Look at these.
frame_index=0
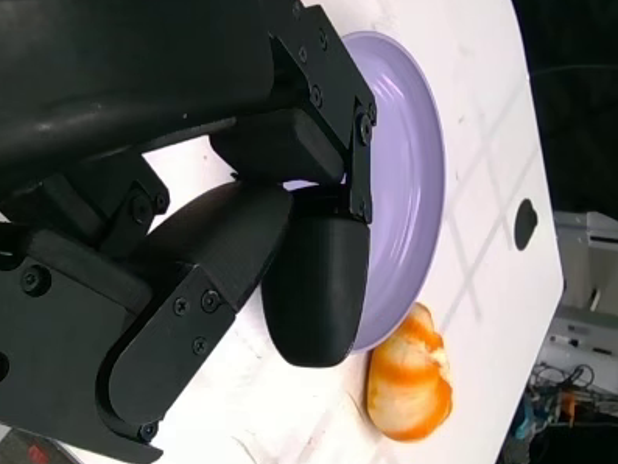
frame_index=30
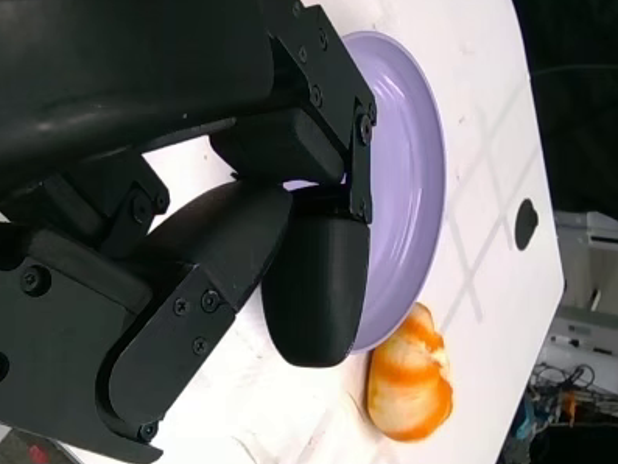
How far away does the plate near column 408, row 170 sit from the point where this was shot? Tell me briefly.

Looks like 479 mm.

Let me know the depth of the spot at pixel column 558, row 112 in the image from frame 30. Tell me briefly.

999 mm, roughly.

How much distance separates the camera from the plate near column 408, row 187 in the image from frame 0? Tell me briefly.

Depth: 482 mm.

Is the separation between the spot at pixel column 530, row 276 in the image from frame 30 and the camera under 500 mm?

no

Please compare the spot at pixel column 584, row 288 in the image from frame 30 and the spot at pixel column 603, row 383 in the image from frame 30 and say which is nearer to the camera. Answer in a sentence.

The spot at pixel column 603, row 383 in the image from frame 30 is closest.

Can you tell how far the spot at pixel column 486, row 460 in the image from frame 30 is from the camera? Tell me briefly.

Roughly 721 mm from the viewpoint.

